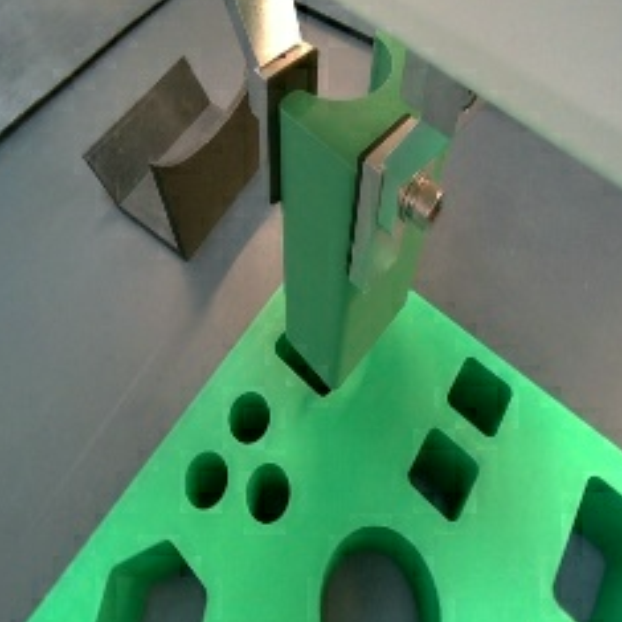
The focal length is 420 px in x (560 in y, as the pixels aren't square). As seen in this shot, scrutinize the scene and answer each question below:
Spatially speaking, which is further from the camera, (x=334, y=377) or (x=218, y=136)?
(x=218, y=136)

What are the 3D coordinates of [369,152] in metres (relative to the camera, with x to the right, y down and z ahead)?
(0.017, -0.034, 0.119)

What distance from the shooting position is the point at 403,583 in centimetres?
22.7

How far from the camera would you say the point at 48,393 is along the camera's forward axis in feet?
0.92

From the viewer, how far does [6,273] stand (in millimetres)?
324

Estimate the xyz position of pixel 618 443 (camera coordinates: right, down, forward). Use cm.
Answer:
(19.1, 6.2, 26.2)

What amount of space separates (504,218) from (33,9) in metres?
0.47

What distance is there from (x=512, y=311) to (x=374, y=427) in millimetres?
149

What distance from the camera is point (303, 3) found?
47.5 centimetres

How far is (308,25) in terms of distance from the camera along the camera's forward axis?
1.504 ft

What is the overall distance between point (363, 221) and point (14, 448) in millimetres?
268

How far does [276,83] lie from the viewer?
127 mm

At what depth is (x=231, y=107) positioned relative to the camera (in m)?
0.32

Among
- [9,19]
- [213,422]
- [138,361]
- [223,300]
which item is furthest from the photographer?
[9,19]

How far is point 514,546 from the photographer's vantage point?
19.1cm

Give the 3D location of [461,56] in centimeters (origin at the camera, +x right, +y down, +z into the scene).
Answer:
(2.6, -3.2, 7.0)

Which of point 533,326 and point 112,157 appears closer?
point 533,326

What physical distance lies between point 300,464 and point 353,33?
1.238ft

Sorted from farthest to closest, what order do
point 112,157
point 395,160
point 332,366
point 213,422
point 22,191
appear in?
point 22,191
point 112,157
point 213,422
point 332,366
point 395,160

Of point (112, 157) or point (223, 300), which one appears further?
point (112, 157)

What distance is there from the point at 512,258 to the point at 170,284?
26.4 centimetres

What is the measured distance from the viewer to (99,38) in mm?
443

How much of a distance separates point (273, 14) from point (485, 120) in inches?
12.76
